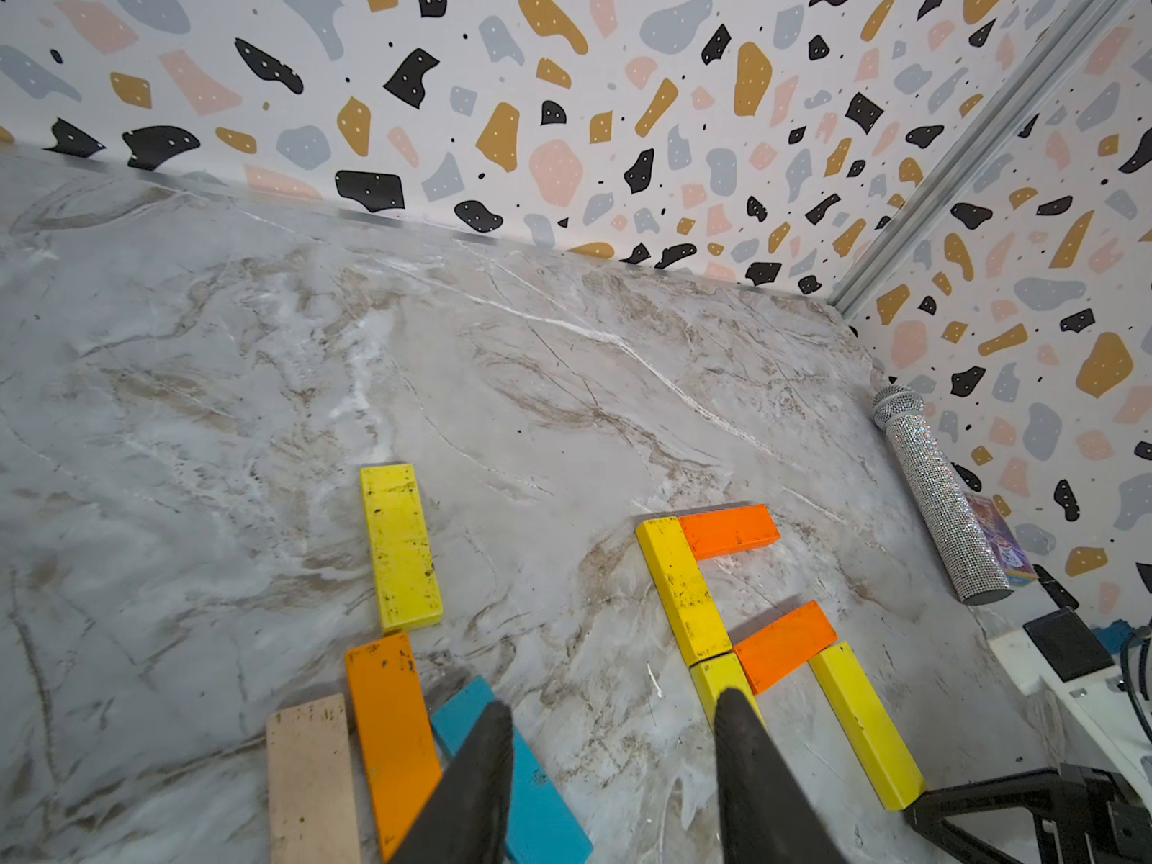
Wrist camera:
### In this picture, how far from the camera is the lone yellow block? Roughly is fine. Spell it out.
ten inches

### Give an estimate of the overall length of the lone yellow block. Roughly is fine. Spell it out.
four inches

